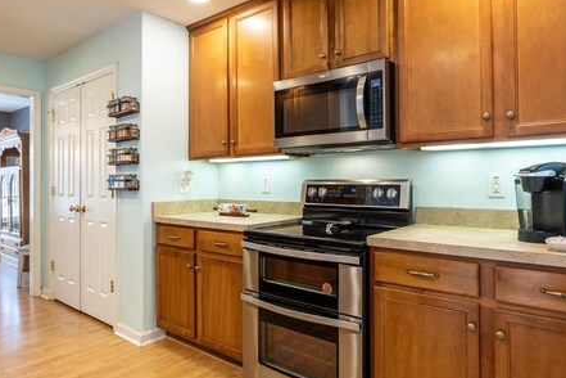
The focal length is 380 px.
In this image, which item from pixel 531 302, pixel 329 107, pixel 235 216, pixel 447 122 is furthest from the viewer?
pixel 235 216

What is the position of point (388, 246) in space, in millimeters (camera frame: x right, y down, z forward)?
(470, 251, 1690)

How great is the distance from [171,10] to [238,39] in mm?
556

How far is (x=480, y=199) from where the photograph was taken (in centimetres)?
199

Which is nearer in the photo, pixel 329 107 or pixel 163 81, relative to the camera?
pixel 329 107

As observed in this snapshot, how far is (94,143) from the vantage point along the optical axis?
10.9 ft

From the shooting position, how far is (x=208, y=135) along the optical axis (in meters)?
2.94

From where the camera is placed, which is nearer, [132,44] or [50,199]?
[132,44]

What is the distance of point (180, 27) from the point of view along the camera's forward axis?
9.99 feet

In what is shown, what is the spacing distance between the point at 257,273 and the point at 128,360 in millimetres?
1207

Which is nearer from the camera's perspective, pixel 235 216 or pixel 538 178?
pixel 538 178

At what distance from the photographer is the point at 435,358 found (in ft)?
5.26

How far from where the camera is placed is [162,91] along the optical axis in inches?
115

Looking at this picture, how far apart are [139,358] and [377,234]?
190cm

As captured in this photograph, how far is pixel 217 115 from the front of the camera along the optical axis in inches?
113

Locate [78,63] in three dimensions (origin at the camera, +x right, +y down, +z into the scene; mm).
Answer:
(-1851, -1144, 3501)

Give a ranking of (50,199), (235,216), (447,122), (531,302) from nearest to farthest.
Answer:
1. (531,302)
2. (447,122)
3. (235,216)
4. (50,199)

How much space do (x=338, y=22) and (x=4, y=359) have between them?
3083mm

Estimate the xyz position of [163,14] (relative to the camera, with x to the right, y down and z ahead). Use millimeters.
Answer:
(-894, -1313, 2867)

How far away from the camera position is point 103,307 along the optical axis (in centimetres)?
324

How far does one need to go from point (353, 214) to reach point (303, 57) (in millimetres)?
1013

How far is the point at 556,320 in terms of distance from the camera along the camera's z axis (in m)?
1.34

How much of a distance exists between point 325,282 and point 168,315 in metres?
1.49
